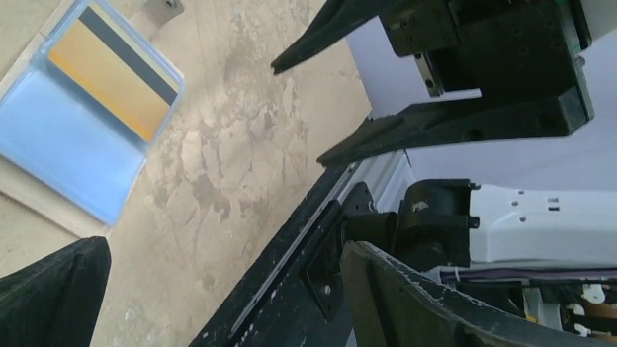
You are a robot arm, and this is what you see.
What forward distance along the gripper's axis separates the fingertips from the holder @ <58, 141>?
0.106 meters more.
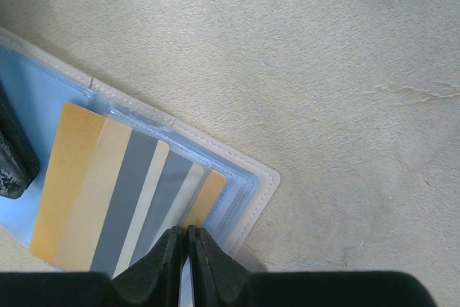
What forward distance along the gripper's axis separates the fingertips from the yellow-orange credit card @ <66, 174>?
0.027 meters more.
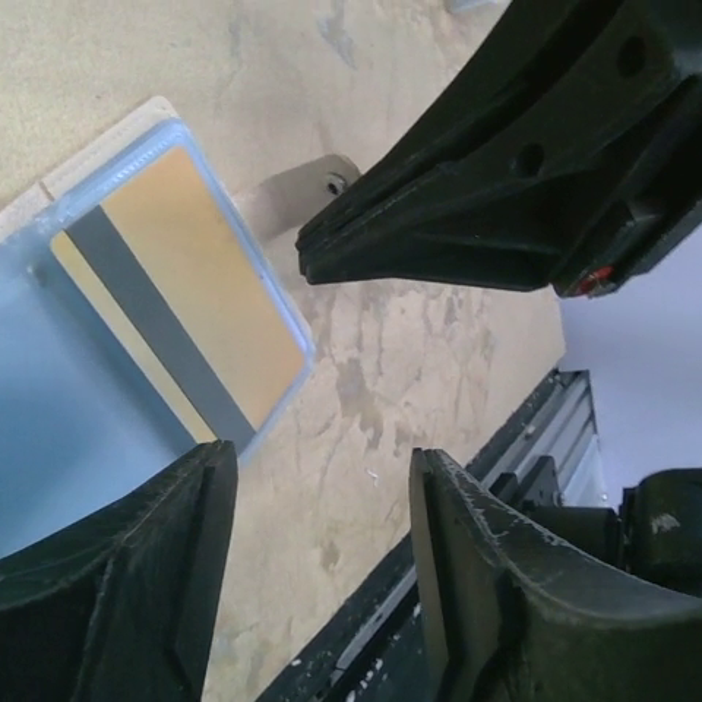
What forward distance along the gripper's axis separates the fingertips from the yellow-orange credit card @ <186, 285>?
0.057 meters more.
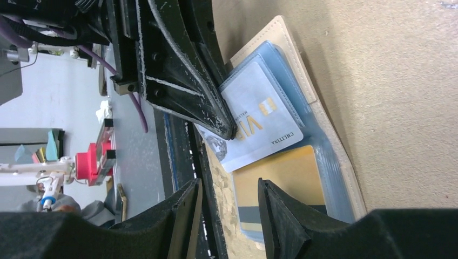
What forward distance along the gripper's axis separates the fingertips from the pale-blue credit card @ <259, 116>?
0.033 meters more.
